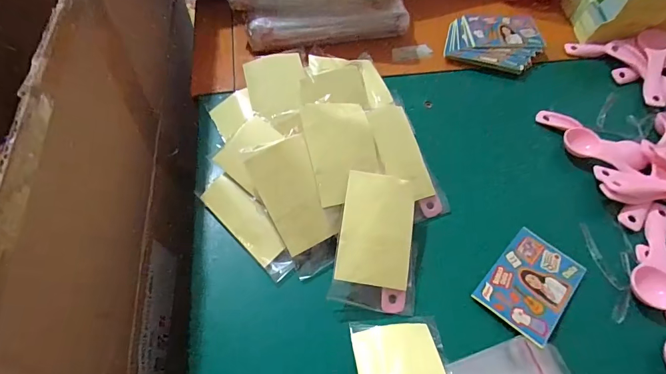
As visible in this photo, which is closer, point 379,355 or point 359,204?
point 379,355

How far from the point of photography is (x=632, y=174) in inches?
14.54

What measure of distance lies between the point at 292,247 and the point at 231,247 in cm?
5.3

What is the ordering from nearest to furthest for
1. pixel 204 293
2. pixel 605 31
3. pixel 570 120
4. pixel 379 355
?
pixel 379 355 → pixel 204 293 → pixel 570 120 → pixel 605 31

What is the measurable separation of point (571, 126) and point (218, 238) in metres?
0.374

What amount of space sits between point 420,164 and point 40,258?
0.305m

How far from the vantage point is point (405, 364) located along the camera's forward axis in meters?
0.269

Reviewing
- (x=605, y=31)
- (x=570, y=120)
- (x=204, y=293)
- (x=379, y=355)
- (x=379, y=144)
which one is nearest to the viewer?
(x=379, y=355)

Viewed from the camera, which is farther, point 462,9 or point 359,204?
point 462,9

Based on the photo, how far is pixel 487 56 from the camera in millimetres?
454

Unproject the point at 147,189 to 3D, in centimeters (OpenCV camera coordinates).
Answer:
(-18.0, 0.2, 36.6)

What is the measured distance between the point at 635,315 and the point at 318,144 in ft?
0.995

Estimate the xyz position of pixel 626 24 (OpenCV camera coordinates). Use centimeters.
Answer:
(35.6, -19.7, 45.9)

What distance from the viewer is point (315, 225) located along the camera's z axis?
323mm

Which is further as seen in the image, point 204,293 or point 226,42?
point 226,42

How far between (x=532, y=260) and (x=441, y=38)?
0.291m

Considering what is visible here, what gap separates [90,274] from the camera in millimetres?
288

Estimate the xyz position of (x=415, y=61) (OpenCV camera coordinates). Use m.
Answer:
(0.102, -0.154, 0.464)

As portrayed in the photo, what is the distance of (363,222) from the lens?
0.312 m

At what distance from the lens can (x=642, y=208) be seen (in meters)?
0.357

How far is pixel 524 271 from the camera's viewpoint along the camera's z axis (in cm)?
32.5

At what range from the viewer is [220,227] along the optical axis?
336mm

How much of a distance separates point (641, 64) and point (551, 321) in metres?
0.348
